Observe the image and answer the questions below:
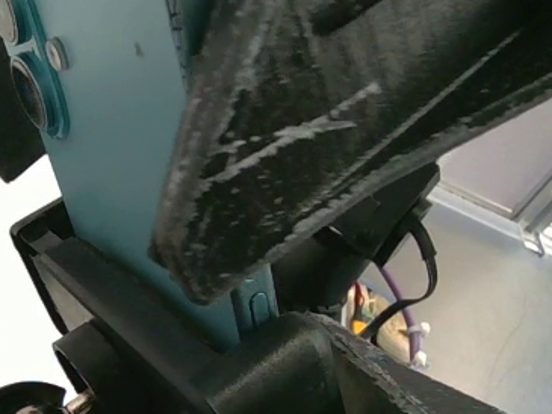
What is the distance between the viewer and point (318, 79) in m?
0.084

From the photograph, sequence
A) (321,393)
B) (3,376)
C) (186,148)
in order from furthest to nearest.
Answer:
(3,376)
(321,393)
(186,148)

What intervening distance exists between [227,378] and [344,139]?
3.8cm

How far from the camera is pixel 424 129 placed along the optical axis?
9.3 cm

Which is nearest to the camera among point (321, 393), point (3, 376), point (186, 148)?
point (186, 148)

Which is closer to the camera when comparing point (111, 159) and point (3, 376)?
point (111, 159)

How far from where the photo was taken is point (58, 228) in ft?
0.453

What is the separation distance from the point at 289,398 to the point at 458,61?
0.053 metres

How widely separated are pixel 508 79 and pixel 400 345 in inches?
16.46

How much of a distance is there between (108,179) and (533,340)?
54.3cm

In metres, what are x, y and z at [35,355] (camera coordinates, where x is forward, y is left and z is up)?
(0.355, 0.137, -0.085)

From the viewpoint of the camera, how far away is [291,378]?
101mm

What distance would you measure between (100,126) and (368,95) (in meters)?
0.044

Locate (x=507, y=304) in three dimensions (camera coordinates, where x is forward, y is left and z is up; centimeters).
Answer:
(61.2, -19.5, -8.6)

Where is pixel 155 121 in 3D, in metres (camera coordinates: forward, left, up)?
(0.095, 0.018, 0.012)

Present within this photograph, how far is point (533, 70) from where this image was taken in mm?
95

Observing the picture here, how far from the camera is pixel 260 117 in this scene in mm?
80

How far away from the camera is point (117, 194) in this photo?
4.42 inches

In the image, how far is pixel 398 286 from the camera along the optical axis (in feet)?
1.763

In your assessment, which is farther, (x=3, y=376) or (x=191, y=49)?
(x=3, y=376)

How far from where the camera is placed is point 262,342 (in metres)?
0.102

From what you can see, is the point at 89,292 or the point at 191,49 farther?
the point at 89,292

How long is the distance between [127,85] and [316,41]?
1.19 inches
